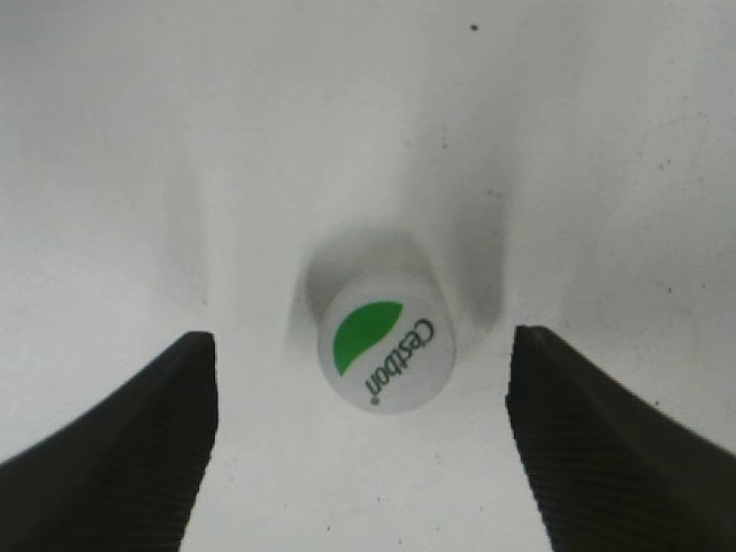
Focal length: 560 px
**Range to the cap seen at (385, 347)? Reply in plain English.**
In camera coordinates, the cap seen at (385, 347) has a depth of 12.5 centimetres.

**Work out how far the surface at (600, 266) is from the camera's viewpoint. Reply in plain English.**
The camera sees the surface at (600, 266) at a depth of 12.9 centimetres.

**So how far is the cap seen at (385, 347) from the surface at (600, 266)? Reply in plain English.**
As the crow flies, the cap seen at (385, 347) to the surface at (600, 266) is 5.3 centimetres.

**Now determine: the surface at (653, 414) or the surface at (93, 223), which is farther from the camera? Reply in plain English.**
Of the surface at (653, 414) and the surface at (93, 223), the one farther from the camera is the surface at (93, 223).

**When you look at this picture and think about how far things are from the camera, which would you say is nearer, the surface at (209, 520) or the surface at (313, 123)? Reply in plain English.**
Between the surface at (209, 520) and the surface at (313, 123), the lens is nearest to the surface at (313, 123).

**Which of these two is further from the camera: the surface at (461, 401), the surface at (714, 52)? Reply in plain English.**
Of the pair the surface at (461, 401) and the surface at (714, 52), the one farther out is the surface at (461, 401).

